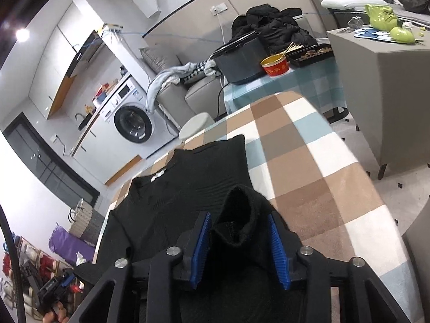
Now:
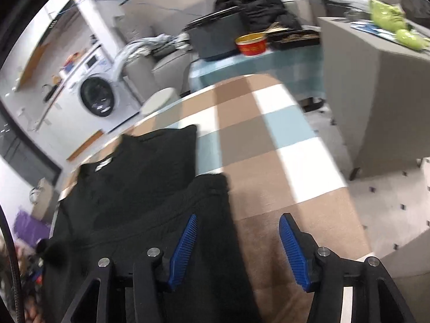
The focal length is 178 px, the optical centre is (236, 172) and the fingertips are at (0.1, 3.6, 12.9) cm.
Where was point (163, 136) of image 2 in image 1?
[215, 146]
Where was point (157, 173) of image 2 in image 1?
[215, 173]
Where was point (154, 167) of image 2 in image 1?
[211, 169]
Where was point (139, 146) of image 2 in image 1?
[192, 157]
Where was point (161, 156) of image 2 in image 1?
[215, 161]
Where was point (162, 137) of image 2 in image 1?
[214, 147]
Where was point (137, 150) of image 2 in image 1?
[191, 160]
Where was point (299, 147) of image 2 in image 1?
[323, 142]
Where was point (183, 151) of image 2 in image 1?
[235, 155]
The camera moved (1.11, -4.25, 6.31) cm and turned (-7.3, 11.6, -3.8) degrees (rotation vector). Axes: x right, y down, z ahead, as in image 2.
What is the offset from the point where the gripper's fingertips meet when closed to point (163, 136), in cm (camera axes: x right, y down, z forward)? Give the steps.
In image 1: (215, 146)
Lens distortion: too large to triangulate
Estimated depth ~ 26.8 cm
Right of the camera ~ -11.9 cm
Down from the camera ~ -5.9 cm
From the fingertips = (right, down, depth) - fingertips = (-11.9, -5.9, 26.8) - (0.1, 3.6, 12.9) = (-12.0, -9.5, 13.9) cm
Between the fingers? no
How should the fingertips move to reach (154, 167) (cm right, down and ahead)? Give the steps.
In image 1: (211, 169)
Lens distortion: small
Corrected for the turn = (211, 169) rotated by (7.3, -11.6, 3.8) degrees = (173, 142)
Disparity in y = 142 - 167 = -25 px
Pixels from centre = 142 - 172 = -30 px
Depth = (focal length * move down - pixels from centre * move ahead) / disparity = (178 * (-4.25) - (-30) * 6.31) / (-25) = (-756.5 - (-189.3)) / (-25) = -567.2 / (-25) = 22.7 cm
Right of the camera ~ -11.4 cm
Down from the camera ~ -0.7 cm
From the fingertips = (right, down, depth) - fingertips = (-11.4, -0.7, 22.7) - (0.1, 3.6, 12.9) = (-11.5, -4.3, 9.8) cm
Between the fingers? no
